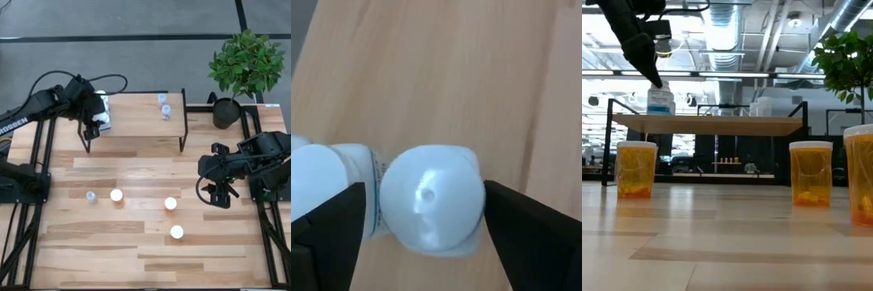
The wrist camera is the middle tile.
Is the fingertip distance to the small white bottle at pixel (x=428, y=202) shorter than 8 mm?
No
